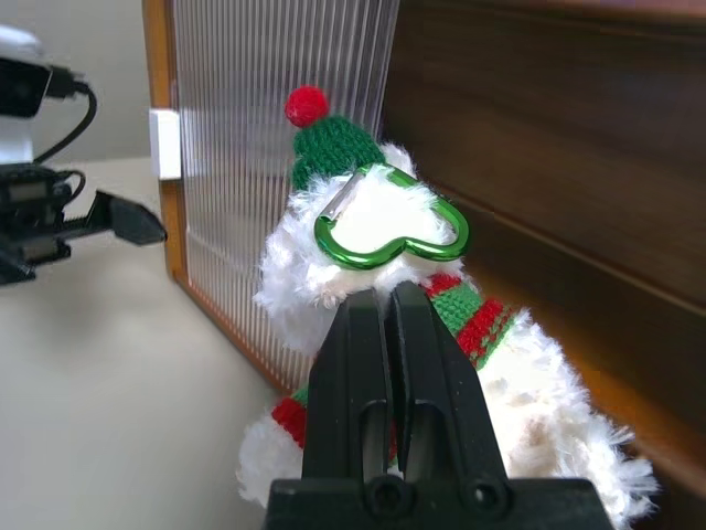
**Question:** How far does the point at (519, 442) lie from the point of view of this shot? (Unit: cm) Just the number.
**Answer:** 10.4

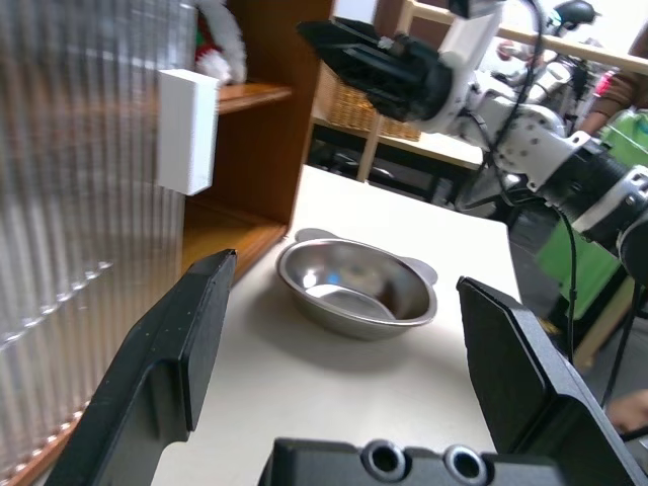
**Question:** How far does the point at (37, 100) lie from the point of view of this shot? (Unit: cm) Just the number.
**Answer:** 12.7

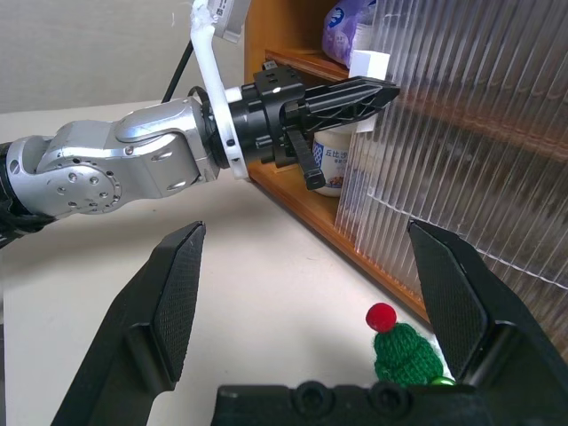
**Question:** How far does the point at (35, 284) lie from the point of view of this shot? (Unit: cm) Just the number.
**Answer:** 28.8

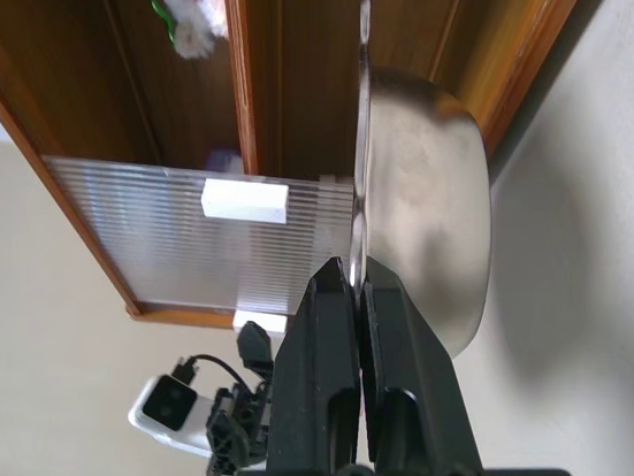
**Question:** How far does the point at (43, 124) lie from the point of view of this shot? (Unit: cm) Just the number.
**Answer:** 34.9

